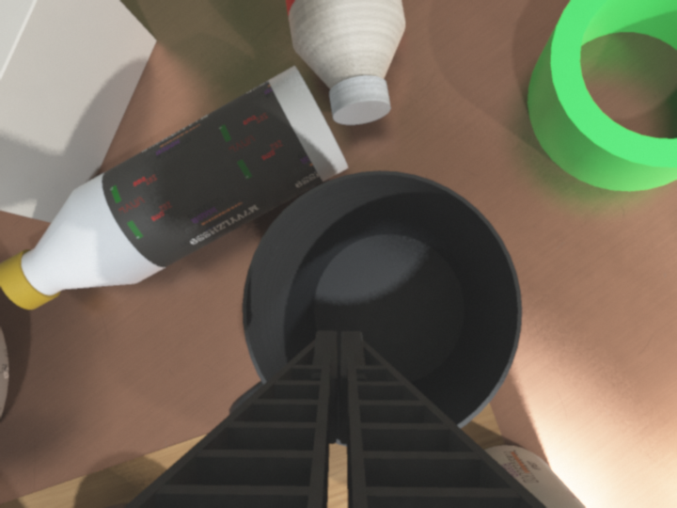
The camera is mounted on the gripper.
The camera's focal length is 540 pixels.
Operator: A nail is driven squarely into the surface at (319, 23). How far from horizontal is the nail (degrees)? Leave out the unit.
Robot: 49
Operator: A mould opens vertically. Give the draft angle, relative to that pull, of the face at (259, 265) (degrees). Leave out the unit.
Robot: 3
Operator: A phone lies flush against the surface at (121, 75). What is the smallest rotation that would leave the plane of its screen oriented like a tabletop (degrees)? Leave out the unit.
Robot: 90
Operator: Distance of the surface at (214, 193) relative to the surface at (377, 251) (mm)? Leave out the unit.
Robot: 91
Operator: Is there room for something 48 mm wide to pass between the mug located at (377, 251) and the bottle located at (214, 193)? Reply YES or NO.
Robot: NO
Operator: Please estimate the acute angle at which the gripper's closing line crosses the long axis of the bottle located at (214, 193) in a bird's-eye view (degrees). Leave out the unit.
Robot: 28
